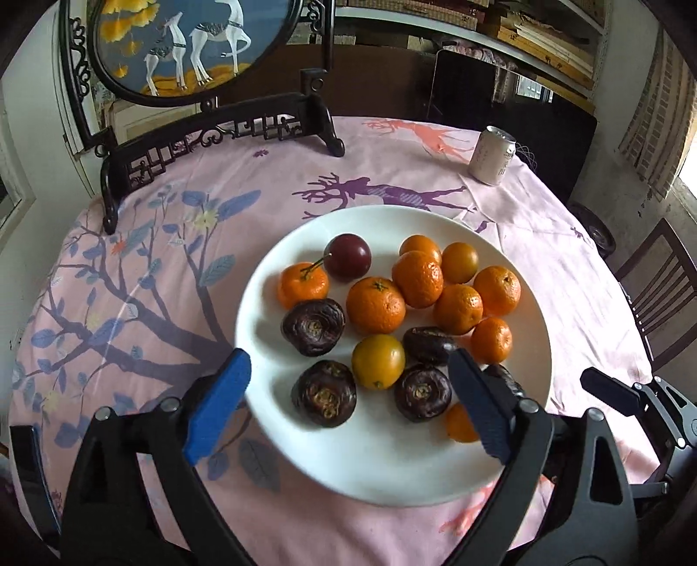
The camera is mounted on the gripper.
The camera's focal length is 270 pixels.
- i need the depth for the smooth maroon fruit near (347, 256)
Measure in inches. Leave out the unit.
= 8.4
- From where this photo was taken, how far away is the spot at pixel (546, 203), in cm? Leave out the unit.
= 36.6
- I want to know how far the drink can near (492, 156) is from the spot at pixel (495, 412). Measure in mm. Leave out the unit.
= 400
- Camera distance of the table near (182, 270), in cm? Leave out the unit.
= 23.5
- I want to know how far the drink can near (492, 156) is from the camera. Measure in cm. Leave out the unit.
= 34.4
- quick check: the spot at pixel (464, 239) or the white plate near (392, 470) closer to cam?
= white plate near (392, 470)
